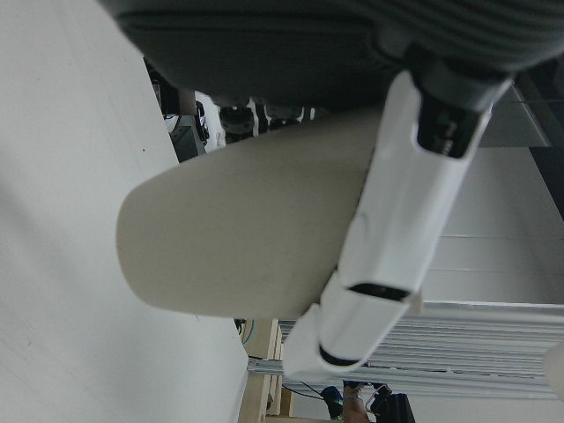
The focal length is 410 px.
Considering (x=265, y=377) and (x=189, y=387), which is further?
(x=265, y=377)

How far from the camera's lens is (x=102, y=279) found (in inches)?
20.04

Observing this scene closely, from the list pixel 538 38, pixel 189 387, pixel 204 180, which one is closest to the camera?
pixel 538 38

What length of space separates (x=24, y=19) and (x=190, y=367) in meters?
0.605

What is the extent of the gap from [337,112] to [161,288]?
81 mm

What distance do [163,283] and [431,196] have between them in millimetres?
93

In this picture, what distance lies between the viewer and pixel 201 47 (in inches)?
3.40

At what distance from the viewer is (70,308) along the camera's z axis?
0.451m

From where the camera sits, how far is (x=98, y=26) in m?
0.519

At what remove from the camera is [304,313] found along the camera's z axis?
0.122 metres

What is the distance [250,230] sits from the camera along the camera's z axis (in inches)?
4.77

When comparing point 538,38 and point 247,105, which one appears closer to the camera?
point 538,38

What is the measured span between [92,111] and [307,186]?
0.471 metres

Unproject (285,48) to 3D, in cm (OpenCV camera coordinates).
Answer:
(0.0, -3.3, 8.4)

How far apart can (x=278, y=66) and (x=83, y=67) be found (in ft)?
1.585

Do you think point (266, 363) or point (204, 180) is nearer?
point (204, 180)

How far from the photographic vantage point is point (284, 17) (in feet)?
0.255

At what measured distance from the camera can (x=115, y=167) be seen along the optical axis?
0.546m

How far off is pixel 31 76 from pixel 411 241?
0.449 m

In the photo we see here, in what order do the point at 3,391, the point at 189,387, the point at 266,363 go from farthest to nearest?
the point at 266,363, the point at 189,387, the point at 3,391

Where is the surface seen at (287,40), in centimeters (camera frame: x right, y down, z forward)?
(0.1, -3.4, 8.2)

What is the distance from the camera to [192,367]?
76.6cm

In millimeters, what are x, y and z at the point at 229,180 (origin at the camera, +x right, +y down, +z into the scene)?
(-17, -9, 127)
